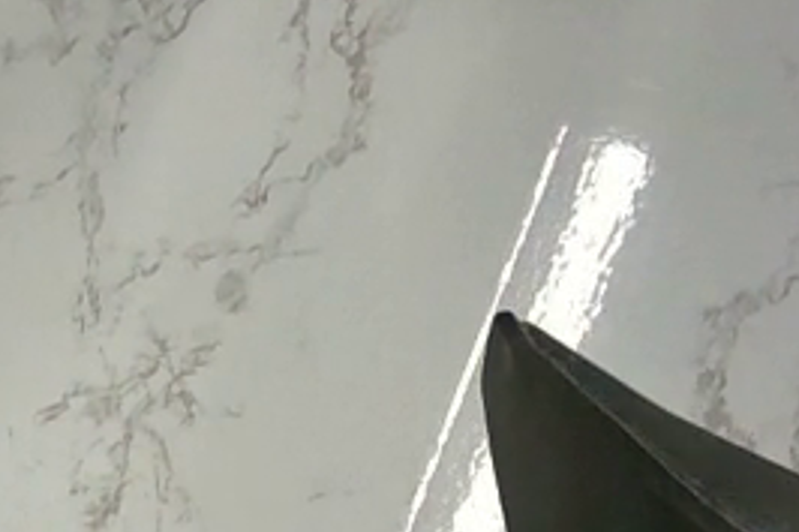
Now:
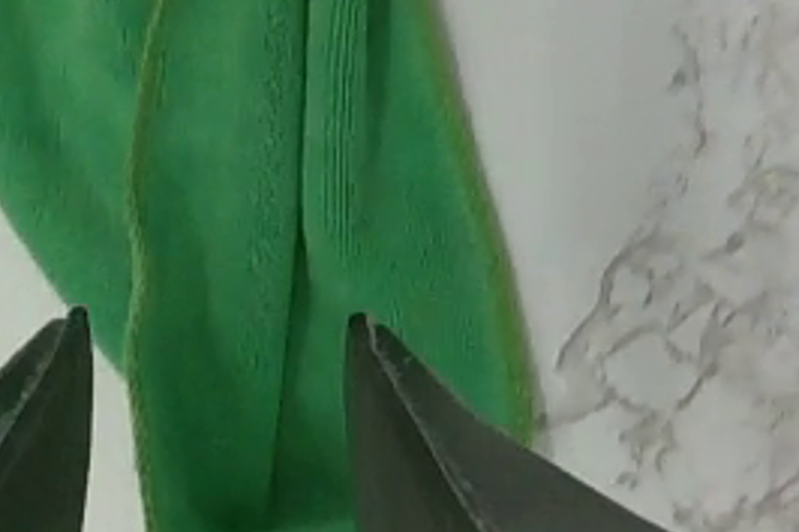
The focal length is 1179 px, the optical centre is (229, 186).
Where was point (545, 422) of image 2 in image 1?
out of view
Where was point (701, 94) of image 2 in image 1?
out of view
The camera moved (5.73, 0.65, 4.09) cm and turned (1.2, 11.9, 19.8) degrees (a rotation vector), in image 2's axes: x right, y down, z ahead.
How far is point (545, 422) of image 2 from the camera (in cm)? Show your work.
Same point in image 1: out of view, so can't triangulate
Depth by eye: about 24.3 cm
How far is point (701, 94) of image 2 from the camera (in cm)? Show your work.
Same point in image 1: out of view, so can't triangulate
Depth by eye: about 22.5 cm
